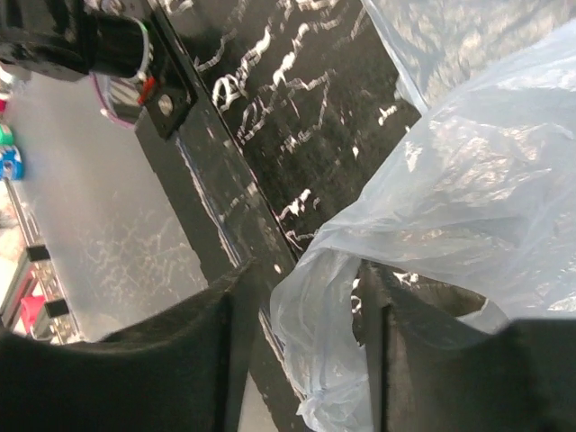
the trash bag seen at column 534, row 202 L/R of the jaws: Right
remaining TCP advance to the trash bag seen at column 534, row 202: 4.6 centimeters
